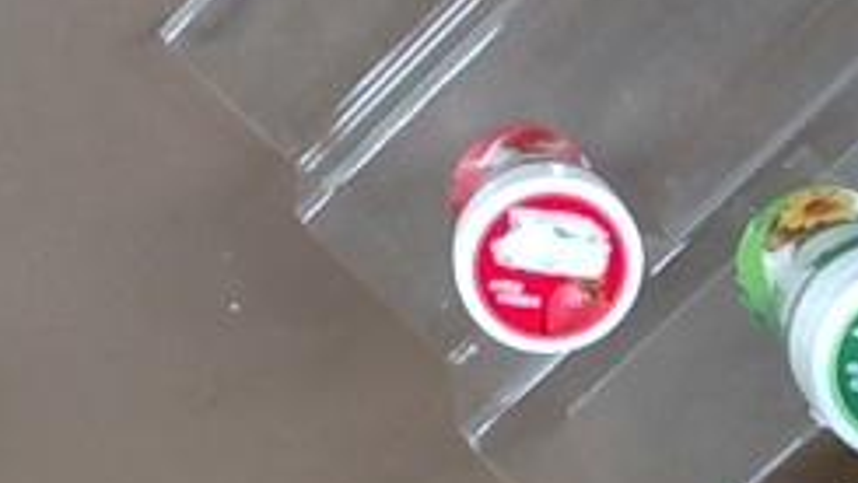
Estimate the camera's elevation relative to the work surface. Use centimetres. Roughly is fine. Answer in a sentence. The camera is at 55 centimeters.
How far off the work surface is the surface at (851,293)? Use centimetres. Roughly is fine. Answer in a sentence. Its height is 23 centimeters.
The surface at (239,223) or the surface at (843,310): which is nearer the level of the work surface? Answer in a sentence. It's the surface at (239,223).
